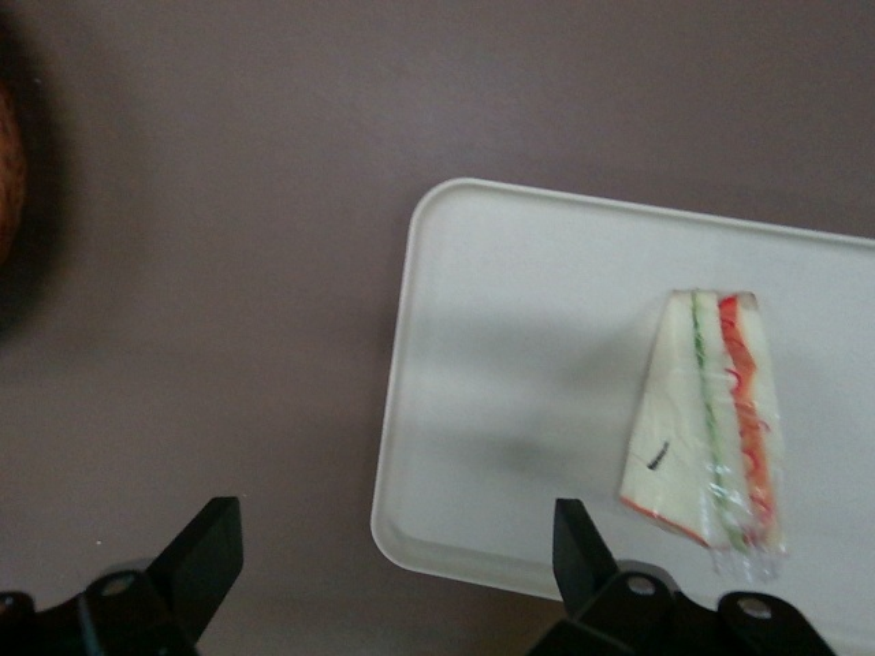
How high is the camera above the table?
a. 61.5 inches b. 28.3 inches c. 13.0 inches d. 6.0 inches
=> c
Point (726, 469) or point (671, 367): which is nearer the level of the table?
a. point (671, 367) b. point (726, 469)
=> a
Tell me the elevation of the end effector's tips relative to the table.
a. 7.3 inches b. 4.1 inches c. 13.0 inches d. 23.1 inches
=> a
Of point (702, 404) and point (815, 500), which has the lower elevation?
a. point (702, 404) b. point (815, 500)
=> b
